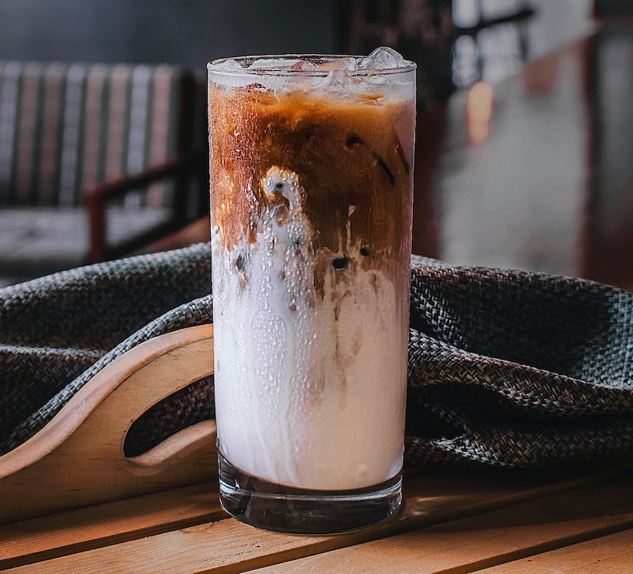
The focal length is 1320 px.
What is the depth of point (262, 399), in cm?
42.3
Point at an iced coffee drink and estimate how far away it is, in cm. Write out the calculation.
Position in the image: (313, 284)
Edge pixels: (309, 531), (313, 56)
Apparent size = √((313 - 309)² + (531 - 56)²) = 475 px
True size ≈ 14.9 cm
Distance = focal length · true size / apparent size = 1320 · 14.9 / 475 = 41.4 cm
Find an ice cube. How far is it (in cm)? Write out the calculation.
Position in the image: (382, 59)
Edge pixels: (358, 62), (402, 57)
Apparent size = √((402 - 358)² + (62 - 57)²) = 44 px
True size ≈ 1.4 cm
Distance = focal length · true size / apparent size = 1320 · 1.4 / 44 = 42.0 cm
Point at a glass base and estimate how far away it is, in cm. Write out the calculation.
Position in the image: (304, 503)
Edge pixels: (221, 497), (397, 509)
Apparent size = √((397 - 221)² + (509 - 497)²) = 176 px
True size ≈ 5.8 cm
Distance = focal length · true size / apparent size = 1320 · 5.8 / 176 = 43.5 cm
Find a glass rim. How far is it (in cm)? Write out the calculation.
Position in the image: (299, 73)
Edge pixels: (207, 65), (415, 67)
Apparent size = √((415 - 207)² + (67 - 65)²) = 208 px
True size ≈ 6.4 cm
Distance = focal length · true size / apparent size = 1320 · 6.4 / 208 = 40.6 cm
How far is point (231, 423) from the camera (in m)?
0.435
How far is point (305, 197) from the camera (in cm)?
40.3
